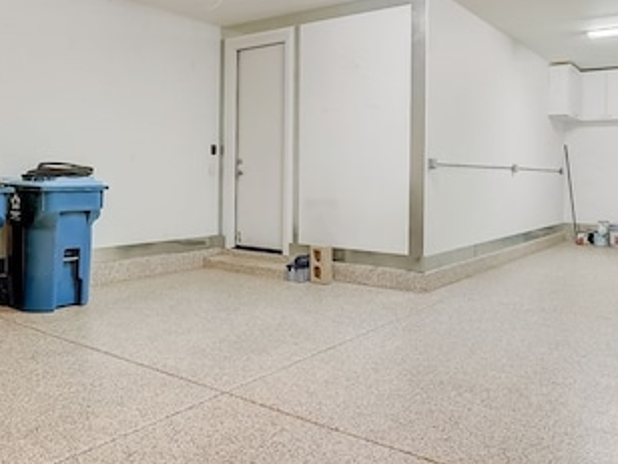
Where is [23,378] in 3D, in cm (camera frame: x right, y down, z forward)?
(-129, 65, 243)

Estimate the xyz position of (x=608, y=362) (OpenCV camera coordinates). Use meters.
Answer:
(1.49, 0.64, 3.11)

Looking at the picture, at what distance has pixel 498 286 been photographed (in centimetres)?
522

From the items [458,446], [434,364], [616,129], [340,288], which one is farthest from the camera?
[616,129]

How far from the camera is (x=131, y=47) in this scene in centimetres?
480

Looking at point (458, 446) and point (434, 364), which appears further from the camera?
point (434, 364)

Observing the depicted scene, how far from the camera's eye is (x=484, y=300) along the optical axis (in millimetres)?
4583

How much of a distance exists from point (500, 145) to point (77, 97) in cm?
464

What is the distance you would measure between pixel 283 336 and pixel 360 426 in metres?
1.21

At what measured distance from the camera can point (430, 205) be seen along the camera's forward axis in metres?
4.91

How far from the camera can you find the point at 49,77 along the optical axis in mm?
4132

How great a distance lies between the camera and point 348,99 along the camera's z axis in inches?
201

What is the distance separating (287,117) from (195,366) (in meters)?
3.29

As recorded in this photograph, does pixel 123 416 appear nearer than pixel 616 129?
Yes

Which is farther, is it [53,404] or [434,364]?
[434,364]

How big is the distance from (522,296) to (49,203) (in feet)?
12.2

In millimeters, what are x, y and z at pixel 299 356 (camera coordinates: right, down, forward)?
(-68, 628, 2967)

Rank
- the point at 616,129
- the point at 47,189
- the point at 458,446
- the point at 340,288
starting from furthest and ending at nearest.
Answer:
the point at 616,129 > the point at 340,288 > the point at 47,189 > the point at 458,446

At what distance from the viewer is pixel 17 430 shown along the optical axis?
6.35 feet

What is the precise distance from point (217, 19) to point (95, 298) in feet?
10.2

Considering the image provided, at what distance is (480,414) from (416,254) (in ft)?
8.41

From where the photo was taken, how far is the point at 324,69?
5.22 metres

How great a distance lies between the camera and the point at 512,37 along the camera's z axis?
6.67 metres
